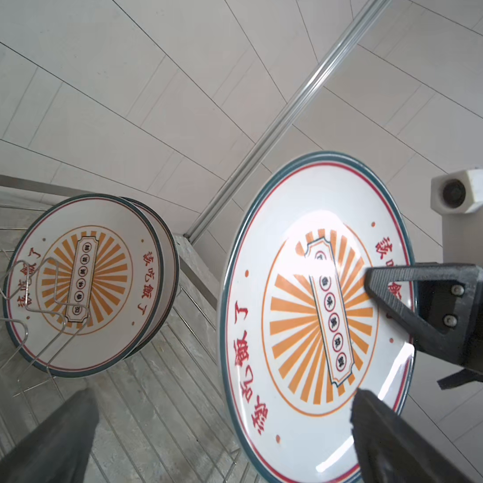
Q: Looking at the image, is the dish rack near (164, 432) to the left or to the right of the gripper's fingertips?
Options: right | left
A: left
Q: For moving the dish rack near (164, 432) to the white plate near (167, 242), state the direction in the image: up or down.
Options: down | up
A: up
Q: As seen in the picture, which way should the gripper move horizontally to make room between itself and the white plate near (167, 242)?
Options: right | left
A: right
Q: In the direction the gripper is pointing, would moving 39 cm take the fingertips beyond the dish rack near (164, 432)?
Options: No | Yes
A: Yes
